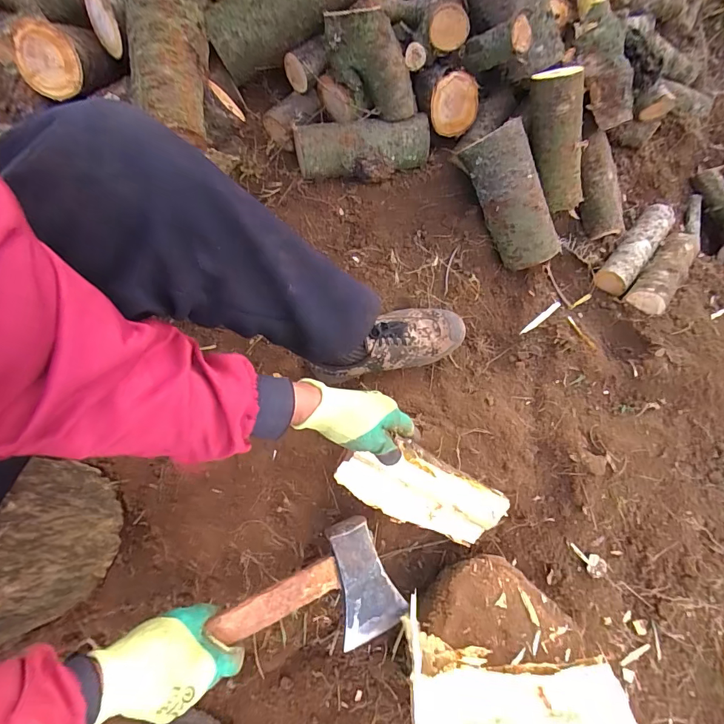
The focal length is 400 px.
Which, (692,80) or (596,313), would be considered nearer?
(596,313)

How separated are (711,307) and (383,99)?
0.75 m

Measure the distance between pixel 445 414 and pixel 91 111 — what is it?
1.854 ft

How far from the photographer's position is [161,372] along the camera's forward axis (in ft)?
1.15

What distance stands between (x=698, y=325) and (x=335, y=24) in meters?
0.83

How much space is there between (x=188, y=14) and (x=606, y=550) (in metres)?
1.11

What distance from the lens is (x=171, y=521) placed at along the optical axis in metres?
0.62

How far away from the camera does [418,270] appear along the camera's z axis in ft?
2.51

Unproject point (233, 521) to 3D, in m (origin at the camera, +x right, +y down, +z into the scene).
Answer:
(-0.191, 0.238, 0.619)

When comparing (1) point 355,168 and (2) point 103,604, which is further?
(1) point 355,168

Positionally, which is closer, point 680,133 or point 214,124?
point 214,124

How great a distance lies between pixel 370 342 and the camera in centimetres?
65.0

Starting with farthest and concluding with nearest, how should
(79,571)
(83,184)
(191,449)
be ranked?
(79,571) → (191,449) → (83,184)

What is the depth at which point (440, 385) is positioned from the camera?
70.2 cm

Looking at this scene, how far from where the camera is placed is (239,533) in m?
0.61

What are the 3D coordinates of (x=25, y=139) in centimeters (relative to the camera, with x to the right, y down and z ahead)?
(-22.6, -15.1, 27.1)

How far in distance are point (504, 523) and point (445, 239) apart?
0.53 meters

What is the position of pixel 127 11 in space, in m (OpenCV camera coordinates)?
(-0.367, -0.553, 0.621)

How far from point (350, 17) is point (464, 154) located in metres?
0.28

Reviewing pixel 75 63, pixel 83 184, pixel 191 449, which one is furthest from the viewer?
pixel 75 63

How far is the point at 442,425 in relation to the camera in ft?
2.11

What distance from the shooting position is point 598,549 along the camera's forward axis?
0.69 metres

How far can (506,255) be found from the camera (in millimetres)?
767
